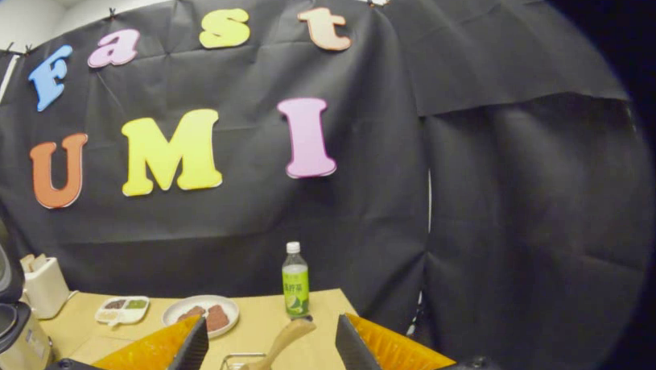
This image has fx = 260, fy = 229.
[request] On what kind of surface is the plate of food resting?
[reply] The plate is resting on a light, wood-toned tabletop.
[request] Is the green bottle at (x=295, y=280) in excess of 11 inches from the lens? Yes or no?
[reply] yes
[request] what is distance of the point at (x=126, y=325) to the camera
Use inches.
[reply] 16.1 inches
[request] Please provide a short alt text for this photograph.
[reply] A robotic gripper faces a table with food and a drink, in front of a dark curtain decorated with colourful letters.
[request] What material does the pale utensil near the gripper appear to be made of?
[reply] Light-coloured wood
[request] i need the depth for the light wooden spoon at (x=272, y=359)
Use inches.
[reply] 10.5 inches
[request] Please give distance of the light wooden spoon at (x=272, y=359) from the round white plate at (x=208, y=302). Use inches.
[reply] 16.4 inches
